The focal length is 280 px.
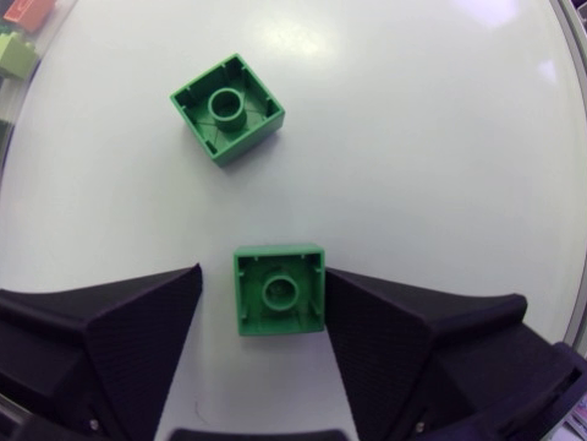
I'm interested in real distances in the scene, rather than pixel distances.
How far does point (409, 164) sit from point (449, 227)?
0.039 metres

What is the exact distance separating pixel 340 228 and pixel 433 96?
0.288 feet

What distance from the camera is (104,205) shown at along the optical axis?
0.108 metres

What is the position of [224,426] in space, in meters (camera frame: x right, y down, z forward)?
(-0.033, 0.115, 0.118)

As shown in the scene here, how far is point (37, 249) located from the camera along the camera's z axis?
0.104m

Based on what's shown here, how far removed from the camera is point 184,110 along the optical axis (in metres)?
0.091

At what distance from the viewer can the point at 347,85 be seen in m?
0.119

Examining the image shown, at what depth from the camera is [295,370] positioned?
0.121 meters

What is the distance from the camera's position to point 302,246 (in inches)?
4.11

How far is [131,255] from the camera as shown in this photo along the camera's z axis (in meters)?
0.111

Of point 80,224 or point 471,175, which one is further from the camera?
point 471,175

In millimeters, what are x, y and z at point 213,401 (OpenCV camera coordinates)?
(-38, 94, 117)

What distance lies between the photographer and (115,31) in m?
0.104

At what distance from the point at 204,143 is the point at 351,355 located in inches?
3.38

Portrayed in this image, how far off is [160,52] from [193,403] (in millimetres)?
183

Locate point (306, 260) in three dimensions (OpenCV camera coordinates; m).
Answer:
(0.005, 0.015, 0.104)

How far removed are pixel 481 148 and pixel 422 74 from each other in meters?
0.053

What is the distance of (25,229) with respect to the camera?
0.335ft

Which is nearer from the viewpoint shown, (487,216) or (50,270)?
(50,270)

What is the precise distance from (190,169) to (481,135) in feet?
0.517
